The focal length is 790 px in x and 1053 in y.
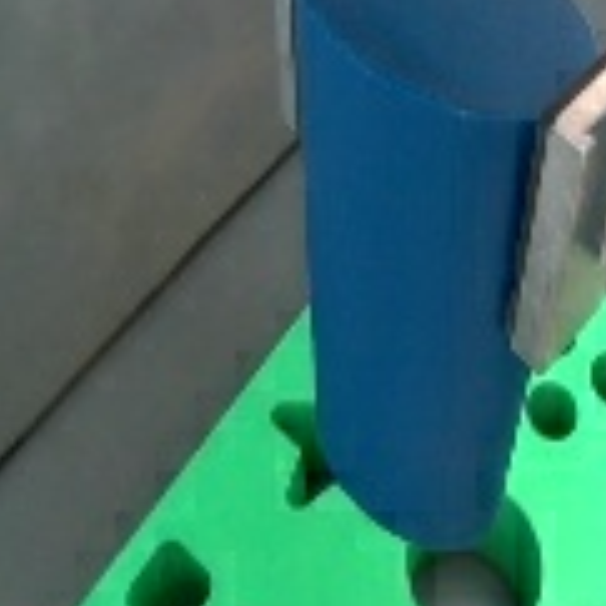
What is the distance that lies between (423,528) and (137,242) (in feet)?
0.88

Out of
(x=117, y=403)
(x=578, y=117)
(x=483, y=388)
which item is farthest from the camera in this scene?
(x=117, y=403)

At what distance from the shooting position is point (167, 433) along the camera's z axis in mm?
391

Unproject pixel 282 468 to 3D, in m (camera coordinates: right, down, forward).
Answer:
(-0.008, 0.051, 0.321)

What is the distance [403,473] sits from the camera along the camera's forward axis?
17.8cm

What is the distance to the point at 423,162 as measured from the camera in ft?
0.43

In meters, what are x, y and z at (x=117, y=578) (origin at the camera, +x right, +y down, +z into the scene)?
(-0.071, 0.080, 0.305)

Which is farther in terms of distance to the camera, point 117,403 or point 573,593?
point 117,403

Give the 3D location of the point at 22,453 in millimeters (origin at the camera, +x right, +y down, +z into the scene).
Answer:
(-135, 55, 392)

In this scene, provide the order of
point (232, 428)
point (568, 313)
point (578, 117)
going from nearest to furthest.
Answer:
point (578, 117), point (568, 313), point (232, 428)

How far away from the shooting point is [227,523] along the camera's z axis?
1.023ft

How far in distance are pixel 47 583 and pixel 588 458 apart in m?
0.24

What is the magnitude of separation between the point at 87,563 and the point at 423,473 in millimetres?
232

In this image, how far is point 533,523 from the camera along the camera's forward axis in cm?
30.0

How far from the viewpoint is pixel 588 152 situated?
10.9cm

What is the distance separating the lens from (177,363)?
40.9 centimetres

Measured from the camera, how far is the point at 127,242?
41.8cm

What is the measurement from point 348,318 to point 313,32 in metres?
0.04

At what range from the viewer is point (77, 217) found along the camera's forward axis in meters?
0.41

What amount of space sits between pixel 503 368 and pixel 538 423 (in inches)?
7.96

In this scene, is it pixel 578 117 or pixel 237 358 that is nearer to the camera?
pixel 578 117

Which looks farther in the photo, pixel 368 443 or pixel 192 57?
pixel 192 57

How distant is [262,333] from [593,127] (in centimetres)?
31.3
